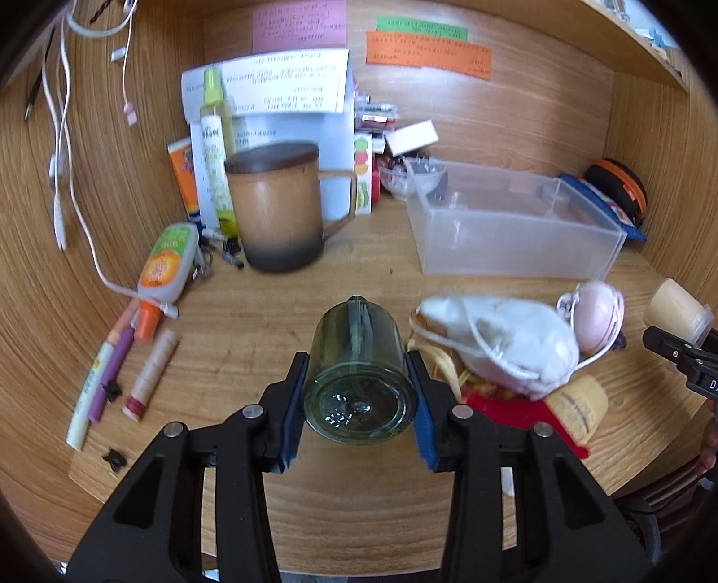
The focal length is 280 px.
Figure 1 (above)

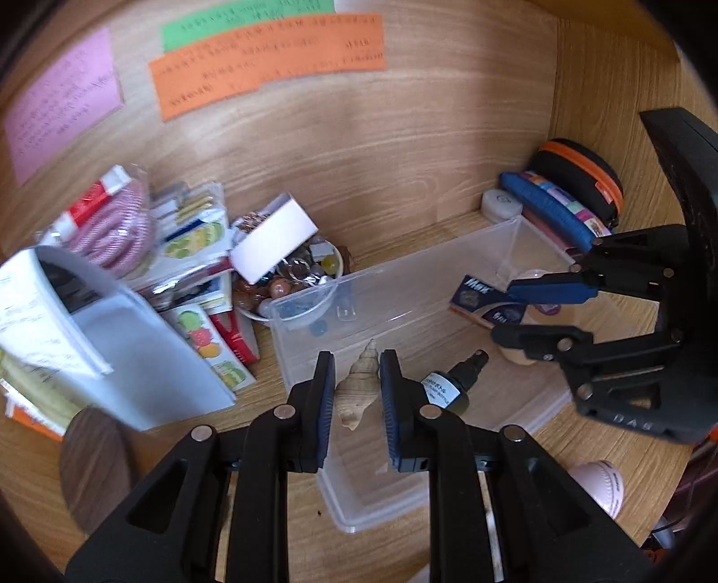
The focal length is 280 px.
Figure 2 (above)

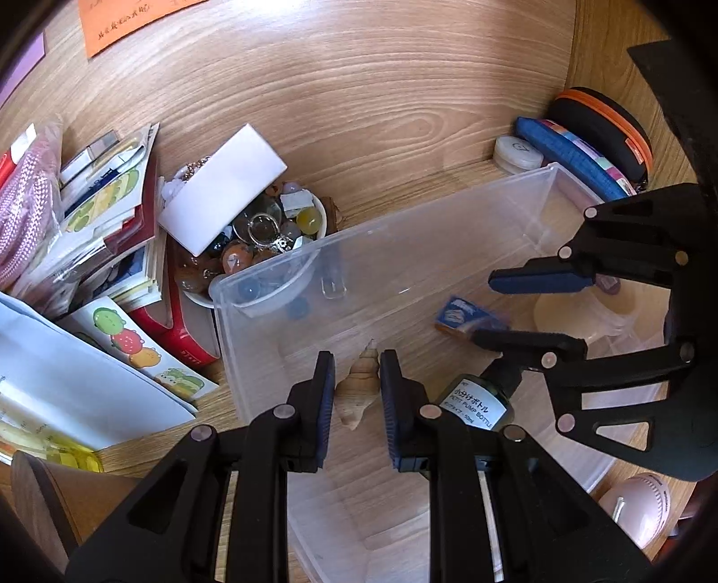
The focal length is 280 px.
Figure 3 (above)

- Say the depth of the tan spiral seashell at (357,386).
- 4 in
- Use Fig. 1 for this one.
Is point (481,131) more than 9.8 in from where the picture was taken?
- yes
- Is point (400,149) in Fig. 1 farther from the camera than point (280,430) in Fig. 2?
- yes
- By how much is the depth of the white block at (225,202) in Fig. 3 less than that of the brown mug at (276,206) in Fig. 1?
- 4 in
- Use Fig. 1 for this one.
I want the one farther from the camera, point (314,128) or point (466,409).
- point (314,128)
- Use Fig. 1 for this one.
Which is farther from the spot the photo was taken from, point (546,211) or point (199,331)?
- point (546,211)
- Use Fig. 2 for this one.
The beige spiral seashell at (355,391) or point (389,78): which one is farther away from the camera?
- point (389,78)
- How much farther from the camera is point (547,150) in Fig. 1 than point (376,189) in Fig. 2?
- 4 in
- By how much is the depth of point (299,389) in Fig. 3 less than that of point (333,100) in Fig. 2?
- 5 in
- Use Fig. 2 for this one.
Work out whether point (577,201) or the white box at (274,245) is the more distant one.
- point (577,201)
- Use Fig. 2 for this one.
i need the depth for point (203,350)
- 7 in
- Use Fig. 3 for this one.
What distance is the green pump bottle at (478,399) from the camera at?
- 4 in
